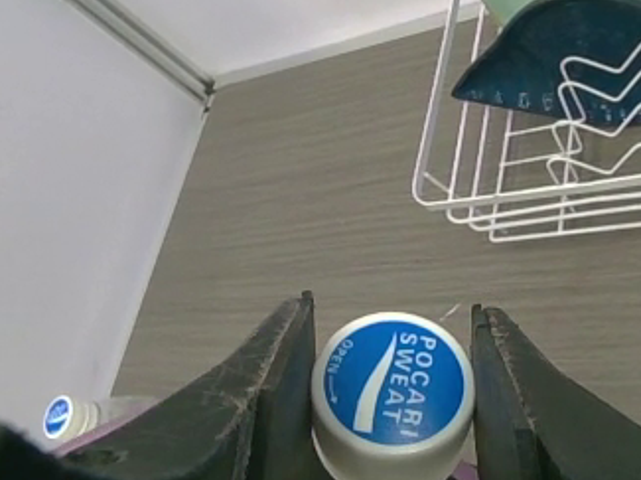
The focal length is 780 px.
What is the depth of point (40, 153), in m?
0.883
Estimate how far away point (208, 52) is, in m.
1.016
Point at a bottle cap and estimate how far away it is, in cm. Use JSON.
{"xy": [393, 380], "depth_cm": 13.2}
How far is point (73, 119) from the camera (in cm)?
91.9
